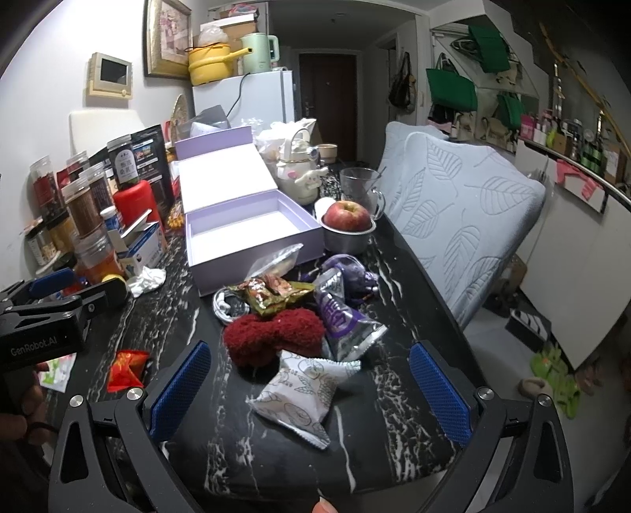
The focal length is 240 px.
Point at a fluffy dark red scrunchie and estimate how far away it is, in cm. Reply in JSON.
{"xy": [252, 341], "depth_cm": 22.5}
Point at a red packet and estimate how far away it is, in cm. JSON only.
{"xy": [126, 371], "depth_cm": 20.9}
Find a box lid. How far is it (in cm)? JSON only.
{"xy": [231, 170], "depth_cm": 56.1}
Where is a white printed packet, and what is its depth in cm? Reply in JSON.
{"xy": [296, 399], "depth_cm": 18.5}
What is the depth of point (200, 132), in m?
0.647
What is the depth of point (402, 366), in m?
0.251
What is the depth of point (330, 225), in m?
0.387
